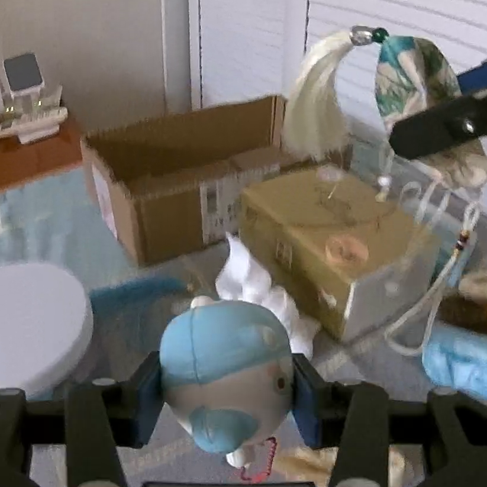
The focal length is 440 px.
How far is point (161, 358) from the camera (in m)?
0.13
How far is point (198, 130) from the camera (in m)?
0.46
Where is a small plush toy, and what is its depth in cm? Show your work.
Location: (225, 352)
Opposite edges: (165, 330), (286, 415)
Apparent size = sqrt((286 - 165)^2 + (415 - 330)^2) = 148 px
Real size: about 4.4 cm
Depth = focal length * real size / apparent size = 440 * 4.4 / 148 = 13.1 cm
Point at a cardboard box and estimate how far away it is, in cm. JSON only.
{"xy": [316, 227], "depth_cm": 30.2}
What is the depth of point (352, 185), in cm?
34.7
